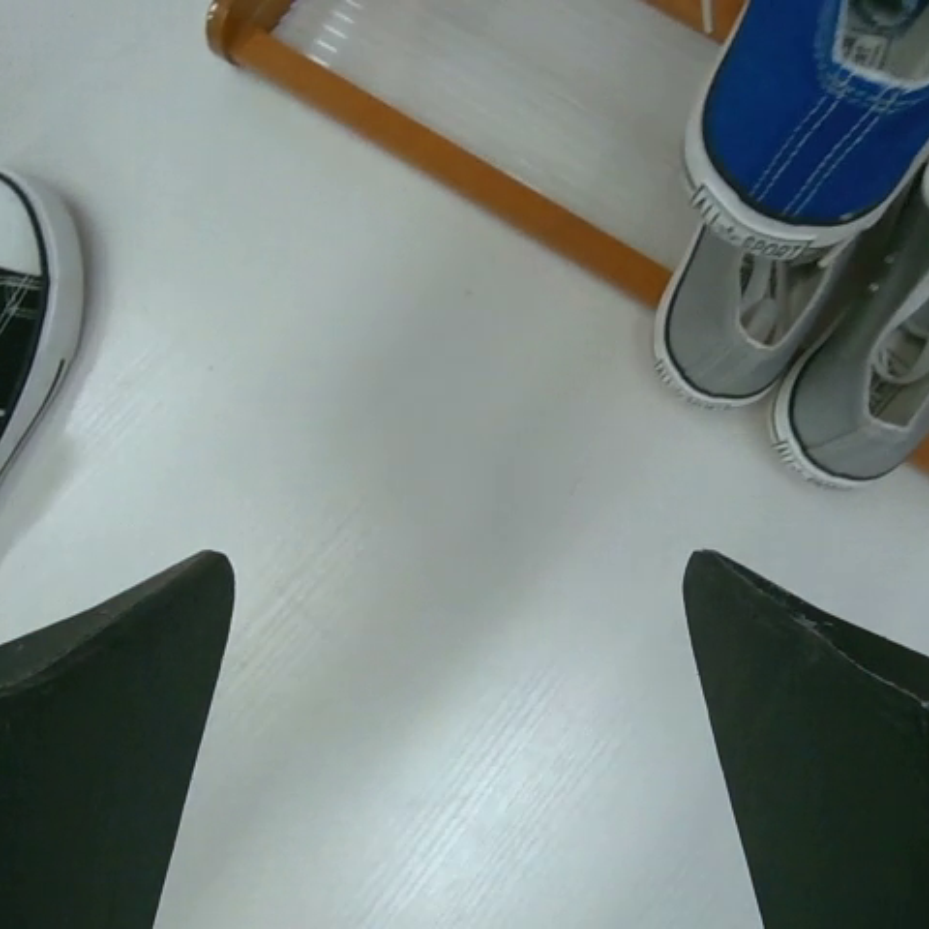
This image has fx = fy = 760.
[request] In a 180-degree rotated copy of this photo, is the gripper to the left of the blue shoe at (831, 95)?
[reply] no
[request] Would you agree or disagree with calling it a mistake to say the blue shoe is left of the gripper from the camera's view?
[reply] agree
